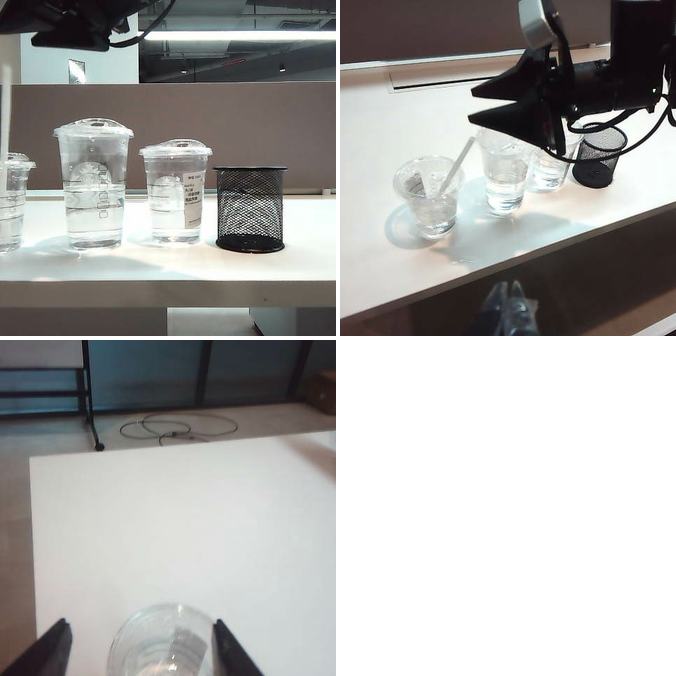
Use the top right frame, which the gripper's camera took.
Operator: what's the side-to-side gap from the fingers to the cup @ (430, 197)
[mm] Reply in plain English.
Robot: Seen from the wrist camera, the cup @ (430, 197) is offset from the fingertips by 142 mm left.
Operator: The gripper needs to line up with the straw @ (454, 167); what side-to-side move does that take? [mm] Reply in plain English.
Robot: The lateral offset of the straw @ (454, 167) from the gripper fingertips is 115 mm left.
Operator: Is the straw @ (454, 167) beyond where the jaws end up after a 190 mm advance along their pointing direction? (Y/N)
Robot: Y.
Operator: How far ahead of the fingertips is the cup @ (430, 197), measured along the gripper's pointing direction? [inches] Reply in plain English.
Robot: In the gripper's forward direction, the gap from the tips to the cup @ (430, 197) measures 11.5 in.
